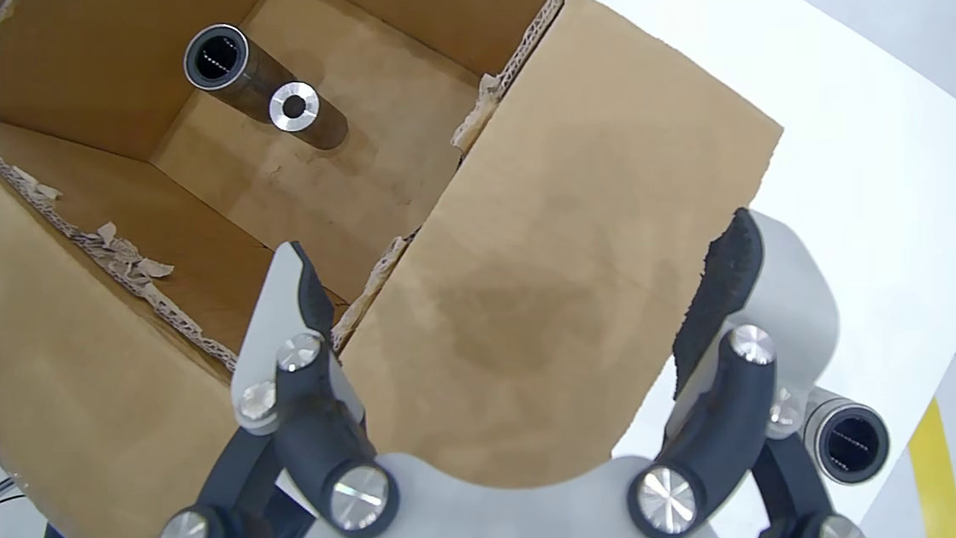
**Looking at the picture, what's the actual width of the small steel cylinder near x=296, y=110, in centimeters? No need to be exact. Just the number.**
3

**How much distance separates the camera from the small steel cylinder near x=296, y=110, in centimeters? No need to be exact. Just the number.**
31

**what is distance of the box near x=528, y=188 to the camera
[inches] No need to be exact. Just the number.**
7

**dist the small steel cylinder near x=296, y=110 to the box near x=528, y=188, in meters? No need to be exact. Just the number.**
0.23

